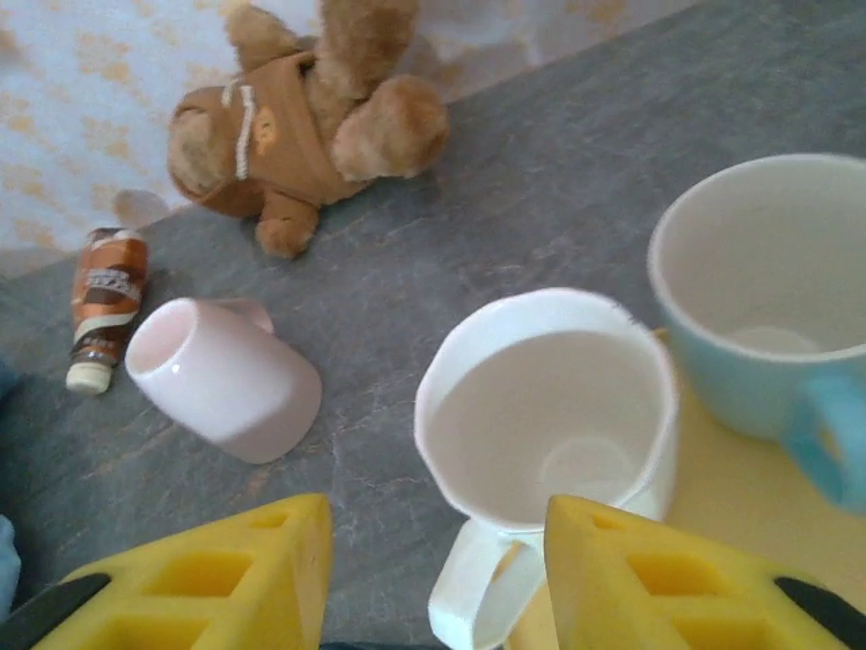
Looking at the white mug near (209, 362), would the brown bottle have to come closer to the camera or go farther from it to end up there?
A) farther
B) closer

B)

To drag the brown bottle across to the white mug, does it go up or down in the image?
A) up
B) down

B)

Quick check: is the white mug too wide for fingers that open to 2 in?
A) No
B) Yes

B)

